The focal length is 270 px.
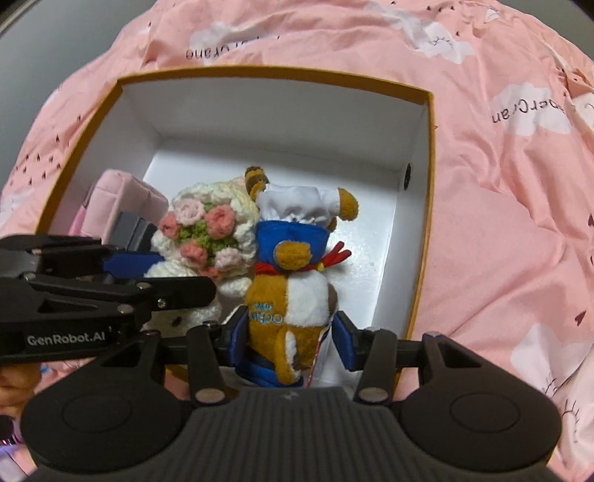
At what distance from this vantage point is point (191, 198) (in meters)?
0.154

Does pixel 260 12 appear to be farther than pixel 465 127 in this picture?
Yes

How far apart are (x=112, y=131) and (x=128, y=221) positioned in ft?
0.402

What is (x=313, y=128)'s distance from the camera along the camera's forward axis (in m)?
0.235

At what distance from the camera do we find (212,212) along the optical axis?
151 millimetres

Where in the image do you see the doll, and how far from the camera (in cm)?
[202,230], 15.3 cm

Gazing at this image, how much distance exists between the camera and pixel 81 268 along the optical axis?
14.3 cm

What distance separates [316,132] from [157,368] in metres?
0.229

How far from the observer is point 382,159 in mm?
247

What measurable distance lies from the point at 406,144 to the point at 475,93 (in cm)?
23.9

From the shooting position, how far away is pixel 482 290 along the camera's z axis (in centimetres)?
18.1

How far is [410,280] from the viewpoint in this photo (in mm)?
143

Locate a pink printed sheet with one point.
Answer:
(501, 223)

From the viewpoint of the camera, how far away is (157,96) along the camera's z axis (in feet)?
0.760

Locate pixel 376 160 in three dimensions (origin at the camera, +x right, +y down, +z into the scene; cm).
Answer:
(8.1, -8.6, 25.1)

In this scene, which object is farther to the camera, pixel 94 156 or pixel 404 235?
pixel 94 156

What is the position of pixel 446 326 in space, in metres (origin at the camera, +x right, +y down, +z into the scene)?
(0.117, 0.058, 0.182)

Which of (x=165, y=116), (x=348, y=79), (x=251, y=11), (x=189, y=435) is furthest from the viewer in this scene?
(x=251, y=11)

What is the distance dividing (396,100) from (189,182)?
8.95 inches
